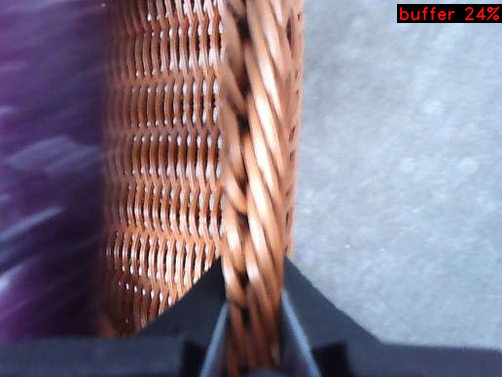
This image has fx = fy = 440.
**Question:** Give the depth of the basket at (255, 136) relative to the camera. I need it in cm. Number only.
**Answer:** 9.6

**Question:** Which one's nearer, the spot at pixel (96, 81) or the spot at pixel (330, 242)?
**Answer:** spot at pixel (96, 81)

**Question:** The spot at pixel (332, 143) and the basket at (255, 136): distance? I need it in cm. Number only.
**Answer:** 20.6

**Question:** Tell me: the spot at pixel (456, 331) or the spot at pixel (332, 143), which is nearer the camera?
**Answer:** spot at pixel (456, 331)

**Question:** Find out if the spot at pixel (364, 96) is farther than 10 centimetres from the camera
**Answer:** Yes

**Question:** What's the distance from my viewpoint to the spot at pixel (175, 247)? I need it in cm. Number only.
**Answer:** 20.3

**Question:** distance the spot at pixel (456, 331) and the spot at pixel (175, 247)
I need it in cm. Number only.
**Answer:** 16.5

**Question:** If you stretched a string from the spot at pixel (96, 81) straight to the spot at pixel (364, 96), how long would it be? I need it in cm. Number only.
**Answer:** 16.7

